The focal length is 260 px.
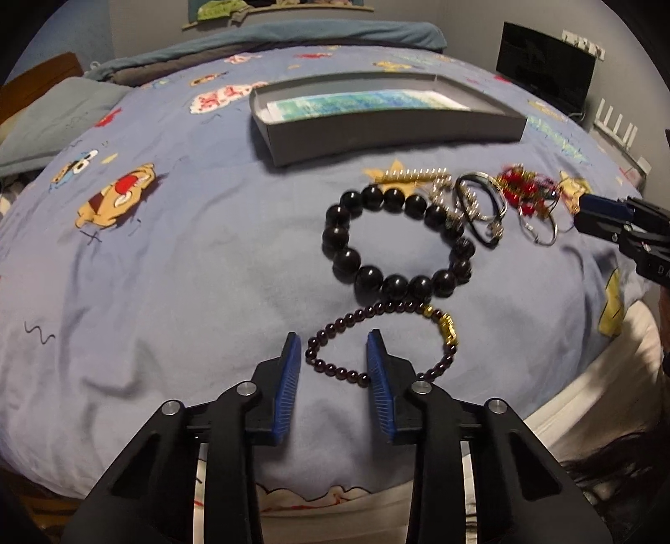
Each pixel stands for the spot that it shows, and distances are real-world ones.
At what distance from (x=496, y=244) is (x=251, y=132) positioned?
247mm

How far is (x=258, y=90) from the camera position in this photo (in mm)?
262

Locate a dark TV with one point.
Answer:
(544, 62)

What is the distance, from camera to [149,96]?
444 mm

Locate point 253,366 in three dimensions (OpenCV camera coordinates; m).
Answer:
(-0.038, 0.043, 0.113)

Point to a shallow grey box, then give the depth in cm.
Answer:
(389, 134), 18.2 cm

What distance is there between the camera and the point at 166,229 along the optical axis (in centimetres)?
14.2

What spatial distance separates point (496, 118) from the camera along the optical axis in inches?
7.42

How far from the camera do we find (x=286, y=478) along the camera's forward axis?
0.296 feet

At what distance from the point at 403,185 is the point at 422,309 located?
94 mm

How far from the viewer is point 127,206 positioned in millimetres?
165

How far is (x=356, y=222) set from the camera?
6.01 inches

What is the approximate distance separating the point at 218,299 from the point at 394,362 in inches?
3.59

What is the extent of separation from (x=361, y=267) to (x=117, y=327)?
0.487 feet

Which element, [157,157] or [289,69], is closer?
[157,157]

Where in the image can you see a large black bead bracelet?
[398,242]

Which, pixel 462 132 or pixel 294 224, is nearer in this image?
pixel 294 224

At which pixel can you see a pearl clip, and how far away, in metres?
[413, 175], 0.174 metres

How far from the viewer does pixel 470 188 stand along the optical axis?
0.175m

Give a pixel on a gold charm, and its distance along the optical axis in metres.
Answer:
[446,329], 0.123 metres

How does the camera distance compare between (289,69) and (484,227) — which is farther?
(289,69)

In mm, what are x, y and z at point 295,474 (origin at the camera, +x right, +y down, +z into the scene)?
(-18, 90, 91)
